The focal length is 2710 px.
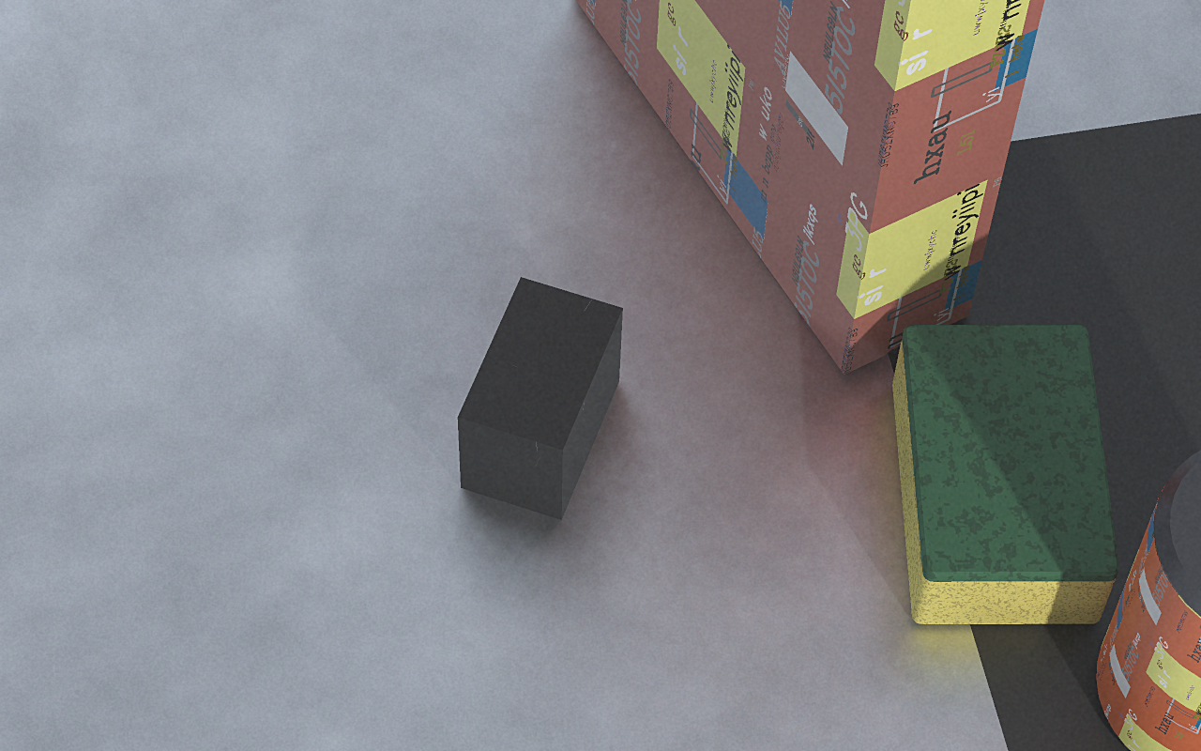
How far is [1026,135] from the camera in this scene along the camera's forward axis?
1044mm

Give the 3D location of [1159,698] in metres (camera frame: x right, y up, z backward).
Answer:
(0.178, -0.103, -0.863)

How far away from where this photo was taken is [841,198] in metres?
0.92

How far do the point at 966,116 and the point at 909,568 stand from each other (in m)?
0.16

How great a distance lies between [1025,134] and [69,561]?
396 millimetres

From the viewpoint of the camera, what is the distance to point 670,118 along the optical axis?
3.393 ft

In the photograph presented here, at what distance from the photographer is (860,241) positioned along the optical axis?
918mm

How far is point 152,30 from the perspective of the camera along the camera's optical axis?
3.489 feet

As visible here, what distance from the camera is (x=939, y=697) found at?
2.999ft

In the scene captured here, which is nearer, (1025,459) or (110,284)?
(1025,459)

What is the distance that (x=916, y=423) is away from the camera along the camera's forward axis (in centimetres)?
92.8

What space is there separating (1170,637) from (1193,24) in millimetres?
332

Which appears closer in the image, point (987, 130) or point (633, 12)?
point (987, 130)

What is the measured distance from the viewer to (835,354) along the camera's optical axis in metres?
0.98

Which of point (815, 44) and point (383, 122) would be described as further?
point (383, 122)

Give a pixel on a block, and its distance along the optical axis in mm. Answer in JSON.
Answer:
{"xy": [539, 398], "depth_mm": 919}

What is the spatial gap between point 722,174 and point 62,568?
28.1cm

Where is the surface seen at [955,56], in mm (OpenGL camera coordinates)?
(111, 100, -847)
